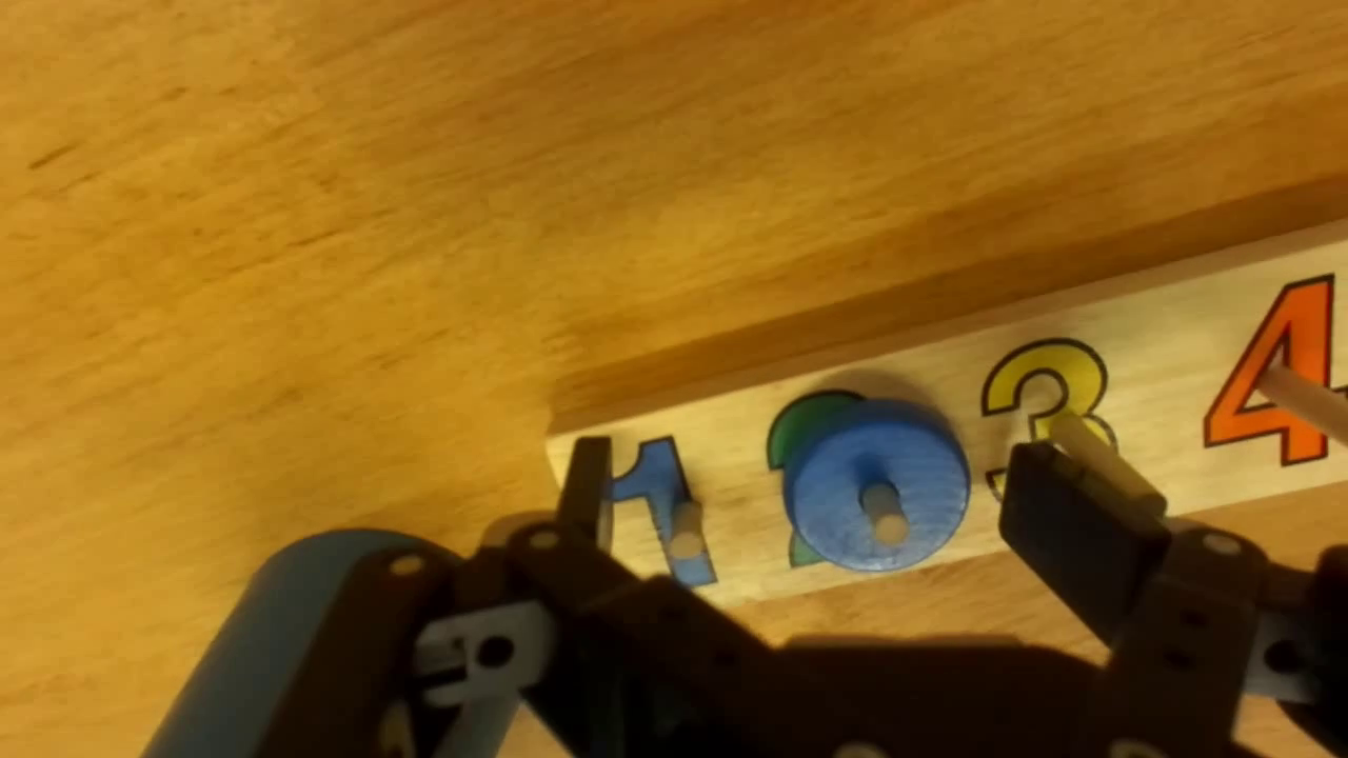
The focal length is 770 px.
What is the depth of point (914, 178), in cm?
15.4
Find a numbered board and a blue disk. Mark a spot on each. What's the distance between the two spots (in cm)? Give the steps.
Numbered board: pixel (1140, 351), depth ~ 15.6 cm
Blue disk: pixel (887, 440), depth ~ 15.6 cm
Difference in the image plane ~ 5.4 cm
Depth difference = 15.6 - 15.6 = 0.0 cm
Straight-line distance = sqrt(difference in the image plane**2 + depth difference**2) = sqrt(5.4**2 + 0.0**2) = 5.4 cm
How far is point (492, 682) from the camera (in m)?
0.114
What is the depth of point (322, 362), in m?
0.174
